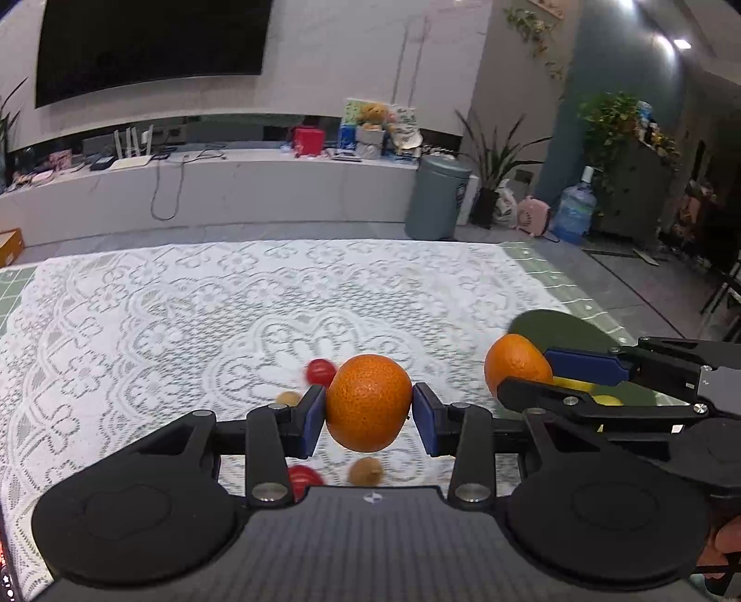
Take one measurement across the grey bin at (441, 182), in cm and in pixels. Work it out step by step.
True span ≈ 23.6 cm
Edge pixels: (412, 193), (460, 206)
Apparent span = √((460 - 412)² + (206 - 193)²) = 50 px
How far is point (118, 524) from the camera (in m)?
0.040
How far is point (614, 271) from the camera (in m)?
1.941
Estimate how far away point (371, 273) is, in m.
0.514
